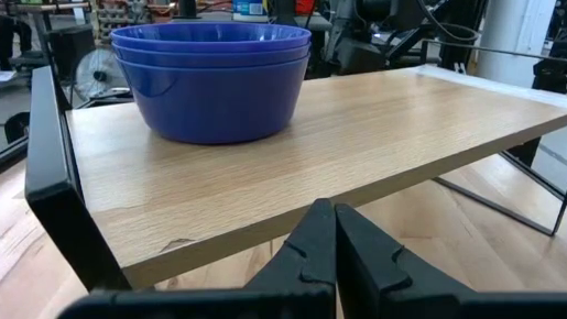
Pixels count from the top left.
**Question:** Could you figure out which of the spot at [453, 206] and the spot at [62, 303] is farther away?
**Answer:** the spot at [453, 206]

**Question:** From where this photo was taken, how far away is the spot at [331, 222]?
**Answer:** 3.5 in

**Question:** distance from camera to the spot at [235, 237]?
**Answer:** 5.3 in

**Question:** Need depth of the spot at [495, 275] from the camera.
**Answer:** 11.7 in

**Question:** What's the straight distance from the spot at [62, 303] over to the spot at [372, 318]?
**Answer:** 11.0 in

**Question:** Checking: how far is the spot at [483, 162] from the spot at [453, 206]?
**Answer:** 5.5 in

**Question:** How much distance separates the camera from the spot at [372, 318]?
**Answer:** 2.6 in

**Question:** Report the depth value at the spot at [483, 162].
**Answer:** 19.4 in

